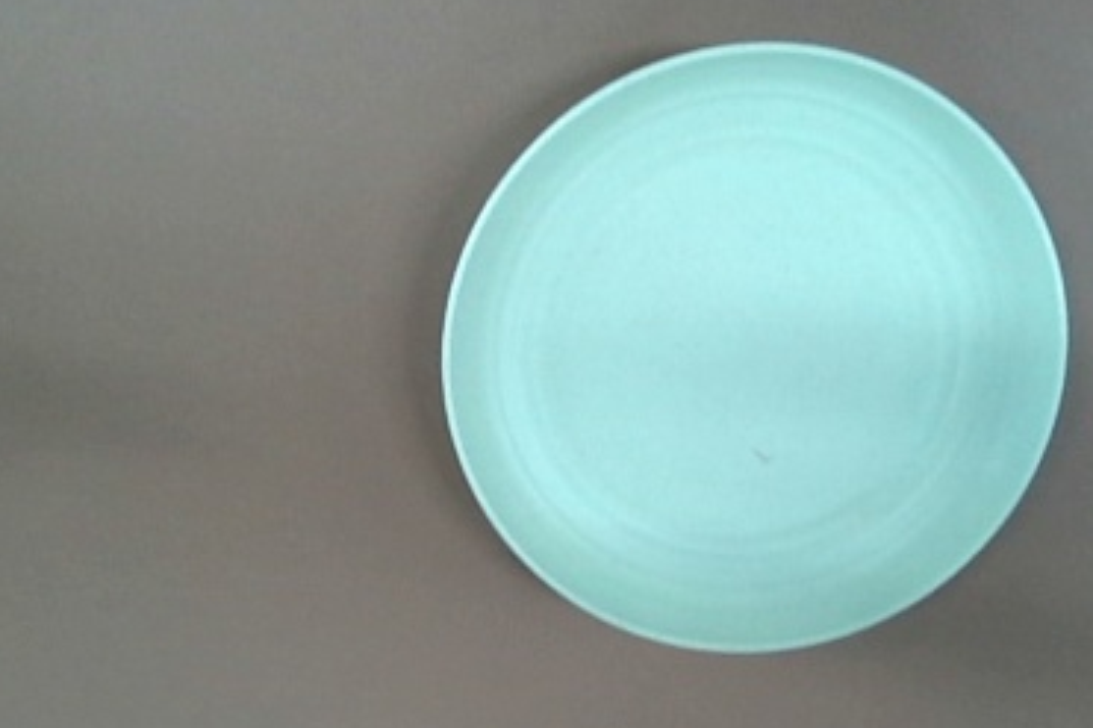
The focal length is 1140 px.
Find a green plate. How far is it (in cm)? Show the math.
Location: (758, 343)
Opposite edges: (472, 490), (1039, 206)
Span in the image = √((1039 - 472)² + (490 - 206)²) = 634 px
Actual span ≈ 22.5 cm
Depth = focal length · actual span / span in the image = 1140 · 22.5 / 634 = 40.5 cm
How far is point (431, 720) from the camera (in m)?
0.48
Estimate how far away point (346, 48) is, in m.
0.40
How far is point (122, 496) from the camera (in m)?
0.45
